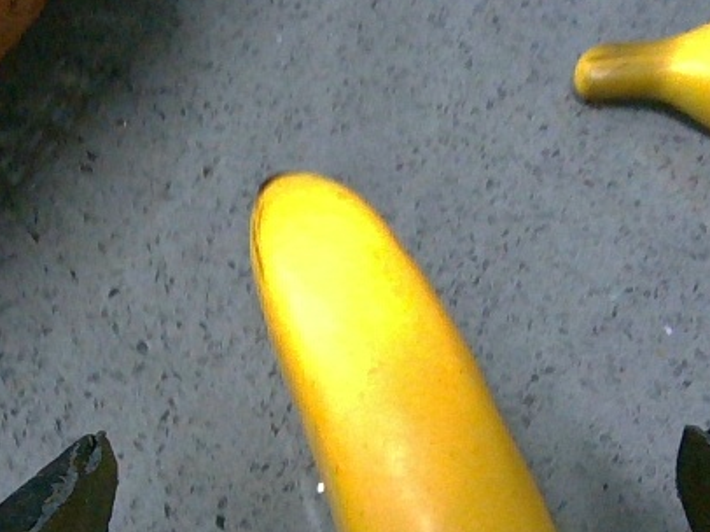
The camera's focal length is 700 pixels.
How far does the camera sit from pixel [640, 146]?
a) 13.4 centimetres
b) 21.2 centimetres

b)

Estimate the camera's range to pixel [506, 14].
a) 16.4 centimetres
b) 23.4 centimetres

b)

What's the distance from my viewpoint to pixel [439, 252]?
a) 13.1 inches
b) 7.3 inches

b)

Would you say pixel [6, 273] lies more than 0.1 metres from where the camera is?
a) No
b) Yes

b)

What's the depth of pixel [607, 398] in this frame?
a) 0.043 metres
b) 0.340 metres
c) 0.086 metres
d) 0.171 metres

d)

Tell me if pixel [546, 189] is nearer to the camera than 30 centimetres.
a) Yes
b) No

a)

